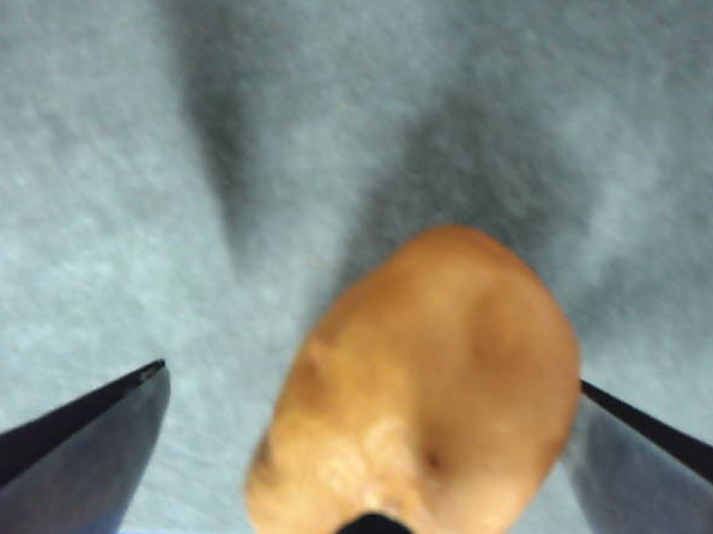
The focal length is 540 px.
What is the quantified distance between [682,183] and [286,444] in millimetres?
100

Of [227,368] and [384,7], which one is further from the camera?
[227,368]

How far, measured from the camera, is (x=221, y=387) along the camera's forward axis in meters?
0.18

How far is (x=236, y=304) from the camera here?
0.16 meters

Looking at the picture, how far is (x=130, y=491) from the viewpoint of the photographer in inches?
4.36

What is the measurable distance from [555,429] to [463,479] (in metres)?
0.02

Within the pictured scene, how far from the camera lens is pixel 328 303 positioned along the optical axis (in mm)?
154

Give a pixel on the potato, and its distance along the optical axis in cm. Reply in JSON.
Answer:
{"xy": [423, 399], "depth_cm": 9.3}

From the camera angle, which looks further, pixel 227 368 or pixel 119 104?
pixel 227 368

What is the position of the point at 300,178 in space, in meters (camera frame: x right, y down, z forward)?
(-0.014, -0.023, 0.139)

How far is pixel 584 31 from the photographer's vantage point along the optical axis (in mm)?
109

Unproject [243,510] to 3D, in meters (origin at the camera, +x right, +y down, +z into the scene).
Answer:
(-0.042, 0.092, 0.205)

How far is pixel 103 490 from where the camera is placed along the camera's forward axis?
0.328ft

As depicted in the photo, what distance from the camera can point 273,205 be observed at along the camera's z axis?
145 mm

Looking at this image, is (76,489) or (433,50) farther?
(433,50)

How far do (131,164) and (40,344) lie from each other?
0.09 m

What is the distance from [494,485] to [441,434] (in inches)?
0.53

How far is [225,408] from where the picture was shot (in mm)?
184
